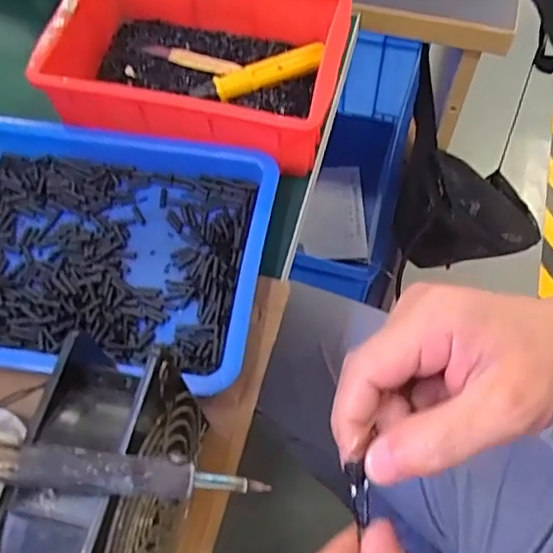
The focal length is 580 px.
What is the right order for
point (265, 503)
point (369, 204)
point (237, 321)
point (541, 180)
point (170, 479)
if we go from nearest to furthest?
point (170, 479)
point (237, 321)
point (265, 503)
point (369, 204)
point (541, 180)

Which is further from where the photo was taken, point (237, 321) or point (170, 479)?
point (237, 321)

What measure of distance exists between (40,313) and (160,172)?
0.414ft

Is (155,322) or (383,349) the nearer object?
(383,349)

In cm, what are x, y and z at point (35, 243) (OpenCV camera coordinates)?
(-15.7, -2.1, 39.0)

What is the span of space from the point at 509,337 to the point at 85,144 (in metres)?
0.31

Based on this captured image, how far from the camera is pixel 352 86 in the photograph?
124.5 cm

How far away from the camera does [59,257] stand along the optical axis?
38.0cm

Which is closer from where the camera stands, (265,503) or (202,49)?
(202,49)

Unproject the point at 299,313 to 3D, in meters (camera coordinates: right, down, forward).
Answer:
(0.023, 0.036, 0.566)

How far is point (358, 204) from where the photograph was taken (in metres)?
1.20

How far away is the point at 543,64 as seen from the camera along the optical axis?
0.60 meters

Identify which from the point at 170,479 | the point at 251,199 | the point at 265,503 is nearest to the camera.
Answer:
the point at 170,479

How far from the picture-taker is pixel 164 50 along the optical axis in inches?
18.19

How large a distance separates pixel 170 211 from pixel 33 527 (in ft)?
0.78

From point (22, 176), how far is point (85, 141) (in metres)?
0.05

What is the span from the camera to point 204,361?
33.9cm

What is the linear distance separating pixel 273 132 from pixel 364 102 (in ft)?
3.14

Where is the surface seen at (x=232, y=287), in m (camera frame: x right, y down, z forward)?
(-0.027, 0.007, 0.358)

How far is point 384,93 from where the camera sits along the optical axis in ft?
4.10

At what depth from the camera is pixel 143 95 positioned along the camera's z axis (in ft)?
1.24

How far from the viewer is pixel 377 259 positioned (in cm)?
106.5

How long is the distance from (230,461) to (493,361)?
6.54 inches
